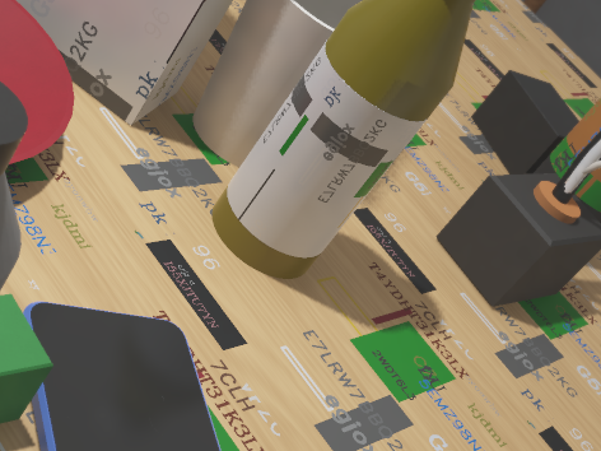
The distance from the camera to the bottle seen at [353, 114] is 17.7 in.
The picture puts the cup seen at [270, 49] at a depth of 20.1 in.
Between the box seen at [523, 121] and the spot at [475, 278], the one that comes first in depth is the spot at [475, 278].
Of the pair the spot at [46, 326] and the spot at [481, 266], the one farther out is the spot at [481, 266].
Between the spot at [515, 126] and the spot at [206, 408], the more distant from the lens is the spot at [515, 126].
From the viewpoint of this photo, the spot at [366, 181] is 18.6 in away.
